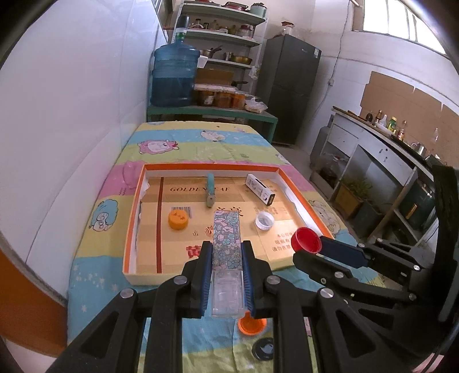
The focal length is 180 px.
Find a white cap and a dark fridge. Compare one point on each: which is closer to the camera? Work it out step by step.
White cap: at (264, 220), depth: about 28.6 cm
Dark fridge: at (290, 92), depth: about 172.9 cm
Depths: 28.6 < 172.9
Closer to the camera: white cap
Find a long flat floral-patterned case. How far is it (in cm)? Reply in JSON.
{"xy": [227, 238], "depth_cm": 12.0}
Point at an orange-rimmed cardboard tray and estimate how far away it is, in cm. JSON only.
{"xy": [135, 201], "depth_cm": 23.9}
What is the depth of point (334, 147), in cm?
130.1
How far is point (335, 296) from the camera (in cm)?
6.1
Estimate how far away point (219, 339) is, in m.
0.145
